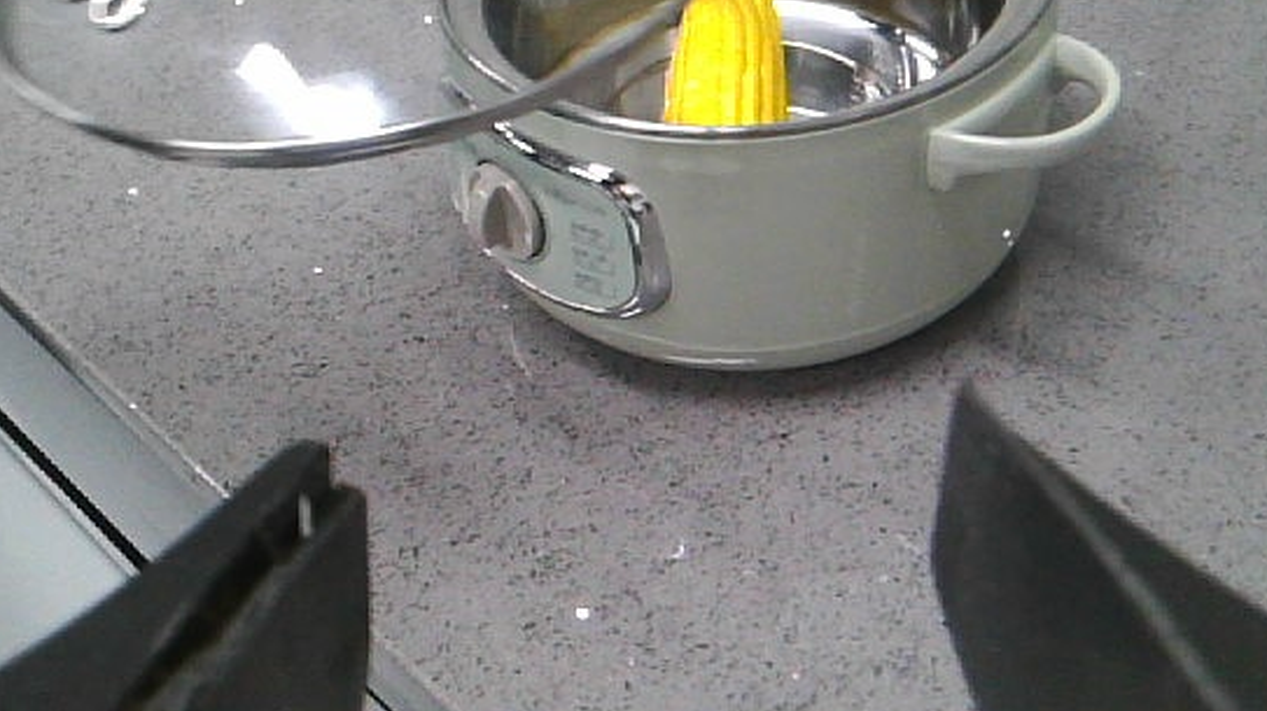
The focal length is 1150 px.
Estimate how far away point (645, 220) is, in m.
0.384
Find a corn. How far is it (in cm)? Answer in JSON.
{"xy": [729, 78], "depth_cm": 45.0}
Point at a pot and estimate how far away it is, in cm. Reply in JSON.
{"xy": [810, 238], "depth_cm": 38.6}
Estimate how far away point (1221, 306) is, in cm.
46.1
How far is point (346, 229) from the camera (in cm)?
55.1
